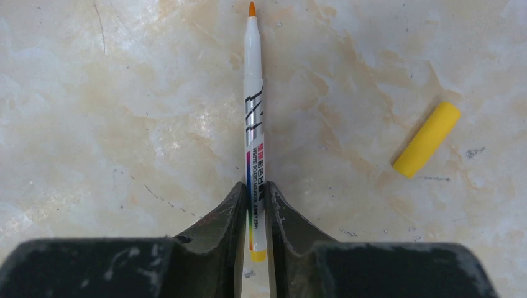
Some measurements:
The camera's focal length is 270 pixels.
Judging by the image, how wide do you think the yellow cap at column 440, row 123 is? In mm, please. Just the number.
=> 13
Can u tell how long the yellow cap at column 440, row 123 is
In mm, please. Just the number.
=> 41
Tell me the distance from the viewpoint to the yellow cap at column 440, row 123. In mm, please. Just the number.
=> 135
